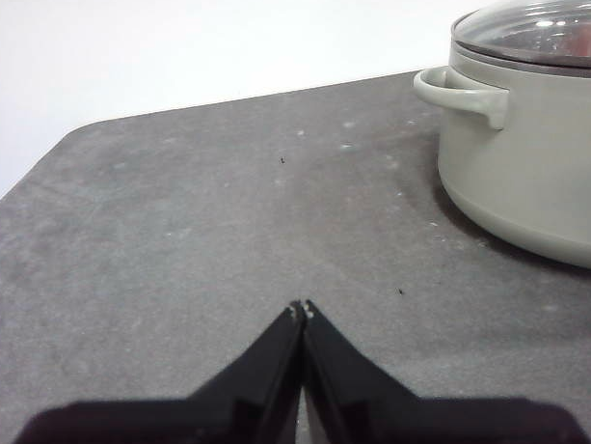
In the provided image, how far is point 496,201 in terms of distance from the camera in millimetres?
296

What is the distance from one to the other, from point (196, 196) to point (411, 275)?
25.3 centimetres

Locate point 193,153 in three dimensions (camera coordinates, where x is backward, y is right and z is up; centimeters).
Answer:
(-57.5, -13.3, 8.9)

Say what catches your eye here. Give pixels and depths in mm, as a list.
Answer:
- pot [535, 158]: 262 mm

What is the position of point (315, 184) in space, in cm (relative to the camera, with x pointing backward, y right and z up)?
(-45.7, 2.1, 3.9)

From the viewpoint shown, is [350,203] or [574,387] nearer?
[574,387]

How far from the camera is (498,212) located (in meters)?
0.297

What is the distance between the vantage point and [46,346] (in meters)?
0.306

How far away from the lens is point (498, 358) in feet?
0.807

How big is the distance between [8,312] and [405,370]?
0.302 metres

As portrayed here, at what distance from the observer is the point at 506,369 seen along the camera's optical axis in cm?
24.0

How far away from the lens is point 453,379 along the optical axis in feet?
0.784

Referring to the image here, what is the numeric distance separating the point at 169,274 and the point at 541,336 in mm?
268

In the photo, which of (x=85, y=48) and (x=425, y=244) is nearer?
(x=425, y=244)

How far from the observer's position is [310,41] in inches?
28.63

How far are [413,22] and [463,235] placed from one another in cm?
51.5

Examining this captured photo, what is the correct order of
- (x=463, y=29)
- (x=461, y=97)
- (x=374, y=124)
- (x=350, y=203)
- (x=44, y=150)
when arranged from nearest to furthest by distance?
(x=461, y=97) → (x=463, y=29) → (x=350, y=203) → (x=374, y=124) → (x=44, y=150)

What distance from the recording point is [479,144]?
293 mm
